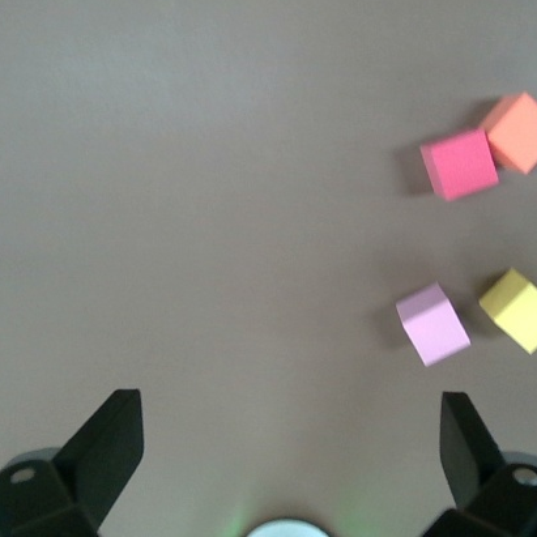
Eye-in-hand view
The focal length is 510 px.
Prompt: how far the pink cube @ column 459, row 161 from gripper fingers
(Unit: inches)
Response: 17.1in

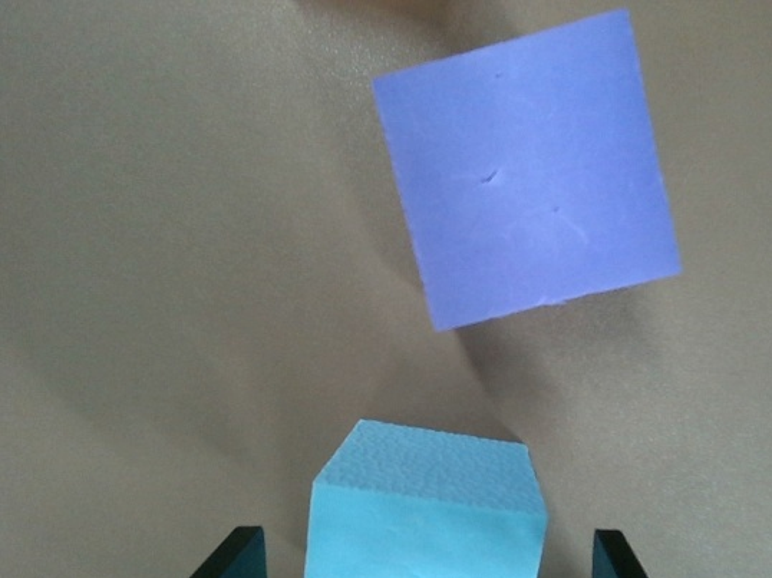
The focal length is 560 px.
Prompt: how far the seated light blue cube @ column 428, row 519 from gripper fingers
(Unit: inches)
Response: 1.2in

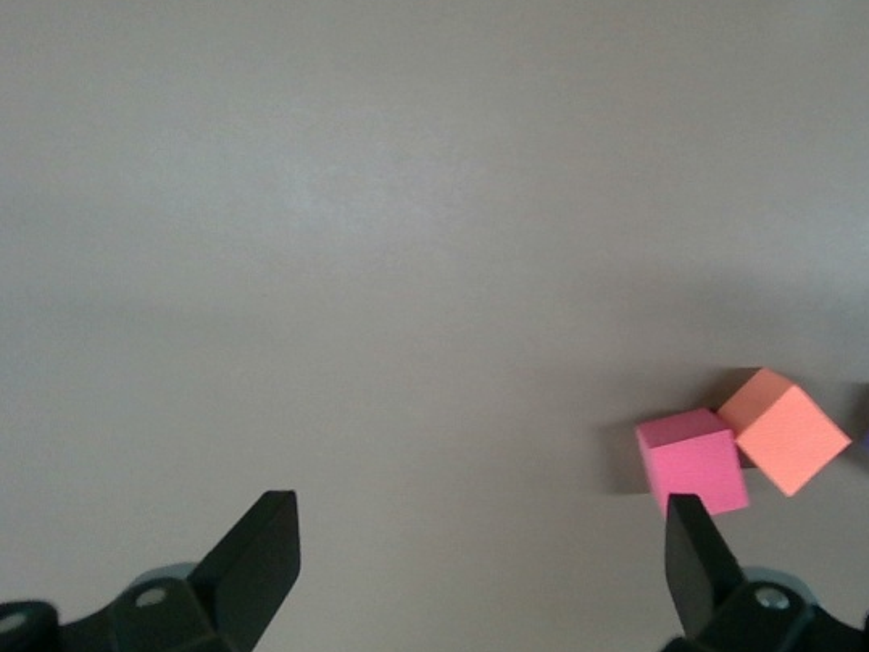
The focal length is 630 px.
Prompt: how far the red block @ column 689, row 454 from gripper fingers
(Unit: inches)
Response: 12.7in

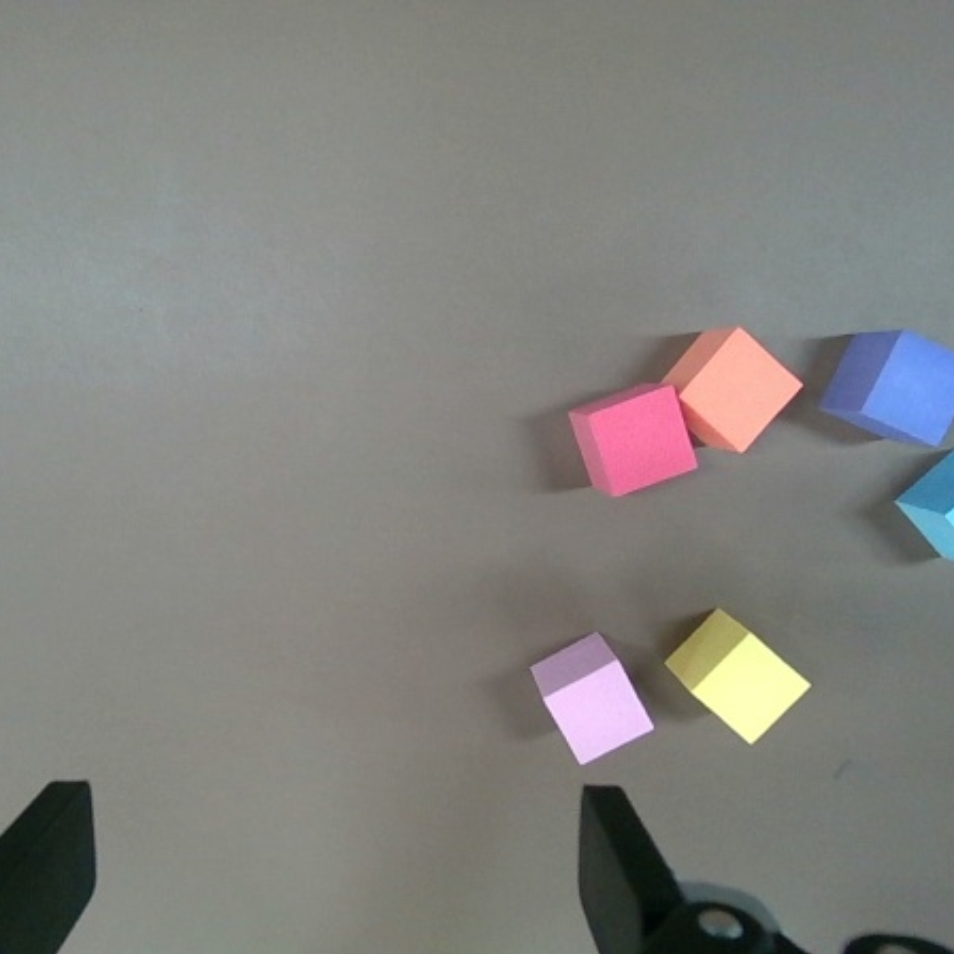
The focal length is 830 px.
Prompt: how far the pink cube @ column 633, row 441 from gripper fingers
(Unit: inches)
Response: 17.4in

